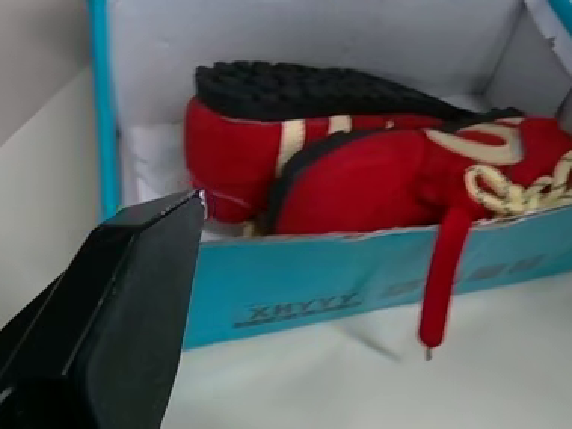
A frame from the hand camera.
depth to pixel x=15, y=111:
0.291 meters
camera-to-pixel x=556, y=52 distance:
0.254 meters
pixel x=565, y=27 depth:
0.248 meters
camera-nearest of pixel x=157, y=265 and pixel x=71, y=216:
pixel x=157, y=265
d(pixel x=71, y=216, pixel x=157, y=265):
0.196 meters
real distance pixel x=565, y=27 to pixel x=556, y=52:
0.011 meters
